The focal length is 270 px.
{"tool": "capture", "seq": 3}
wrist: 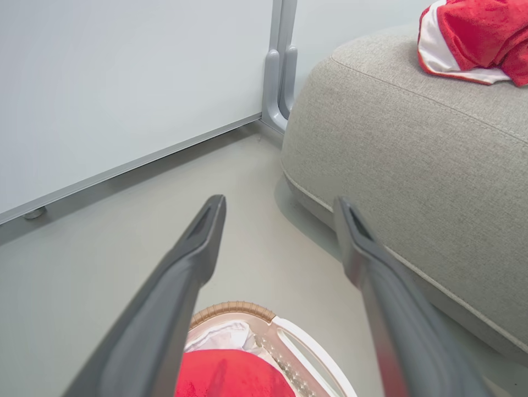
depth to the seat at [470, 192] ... 29.0 cm
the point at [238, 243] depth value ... 53.1 cm
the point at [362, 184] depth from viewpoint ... 38.3 cm
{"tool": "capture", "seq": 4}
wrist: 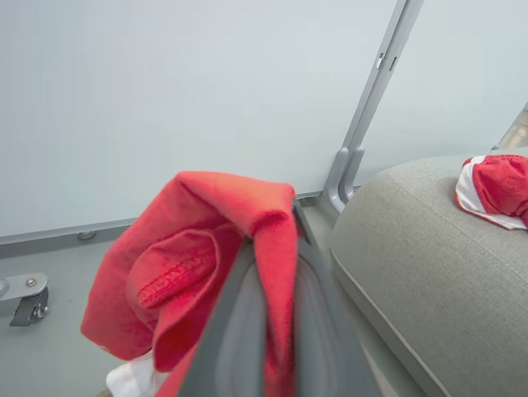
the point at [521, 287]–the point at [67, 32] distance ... 71.2 cm
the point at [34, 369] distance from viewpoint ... 42.9 cm
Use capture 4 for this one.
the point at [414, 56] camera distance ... 67.4 cm
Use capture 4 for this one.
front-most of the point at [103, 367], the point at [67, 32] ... the point at [67, 32]
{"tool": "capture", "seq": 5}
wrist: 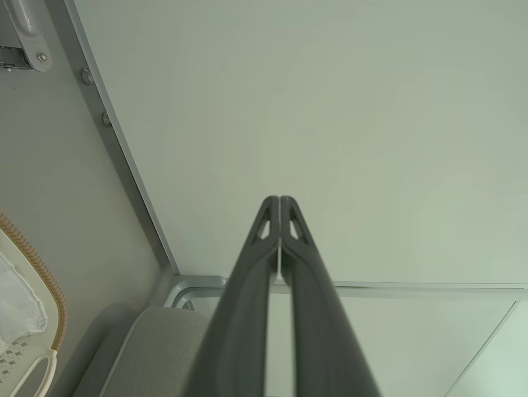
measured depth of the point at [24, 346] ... 38.9 cm
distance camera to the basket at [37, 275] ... 38.0 cm
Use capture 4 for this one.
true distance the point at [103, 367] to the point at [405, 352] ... 52.0 cm
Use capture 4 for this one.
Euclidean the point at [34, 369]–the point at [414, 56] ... 103.4 cm
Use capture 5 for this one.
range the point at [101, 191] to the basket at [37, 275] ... 34.9 cm
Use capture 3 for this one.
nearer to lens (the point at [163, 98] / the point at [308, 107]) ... the point at [308, 107]
